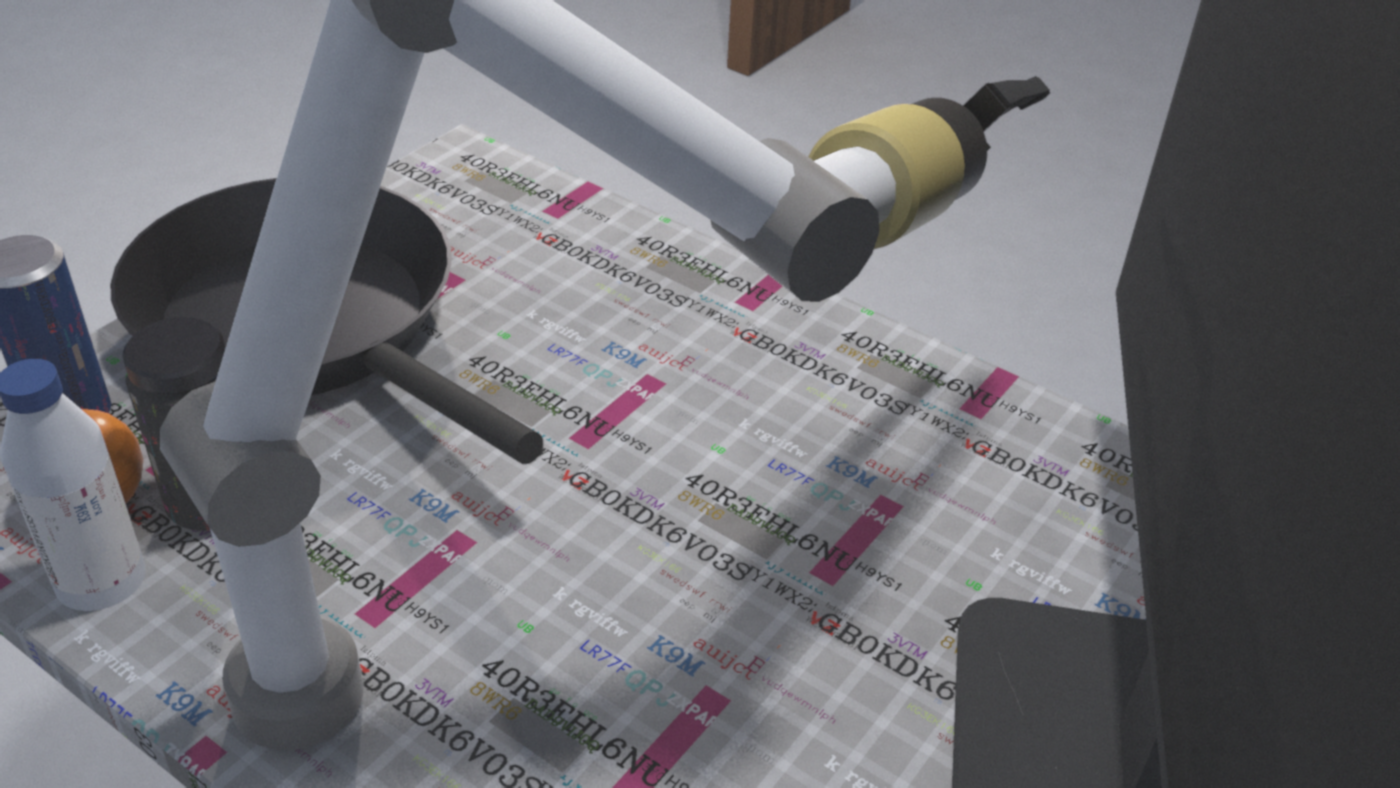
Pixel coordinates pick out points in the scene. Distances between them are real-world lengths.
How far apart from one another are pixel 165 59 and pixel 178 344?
81.38 inches

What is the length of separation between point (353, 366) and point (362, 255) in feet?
0.540

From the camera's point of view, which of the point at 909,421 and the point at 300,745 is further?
the point at 909,421

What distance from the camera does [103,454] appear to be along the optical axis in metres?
0.778

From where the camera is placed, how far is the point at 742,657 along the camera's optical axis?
816 mm

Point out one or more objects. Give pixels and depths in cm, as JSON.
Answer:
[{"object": "can", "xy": [47, 318], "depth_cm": 86.7}]

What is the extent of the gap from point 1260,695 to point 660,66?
7.641 feet

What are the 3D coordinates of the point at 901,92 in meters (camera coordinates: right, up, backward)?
(0.385, 0.577, -2.663)

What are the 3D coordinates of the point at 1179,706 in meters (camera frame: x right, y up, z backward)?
(0.215, -0.140, -0.624)

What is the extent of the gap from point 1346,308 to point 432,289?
693mm

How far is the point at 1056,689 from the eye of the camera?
795 mm

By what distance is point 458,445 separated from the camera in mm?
941

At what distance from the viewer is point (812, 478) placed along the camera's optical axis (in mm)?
931

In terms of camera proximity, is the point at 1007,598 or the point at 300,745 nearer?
the point at 300,745

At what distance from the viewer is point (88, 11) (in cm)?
278.4

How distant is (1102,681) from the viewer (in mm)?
800

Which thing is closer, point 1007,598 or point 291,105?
point 1007,598

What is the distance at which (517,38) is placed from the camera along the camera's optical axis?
56.6cm
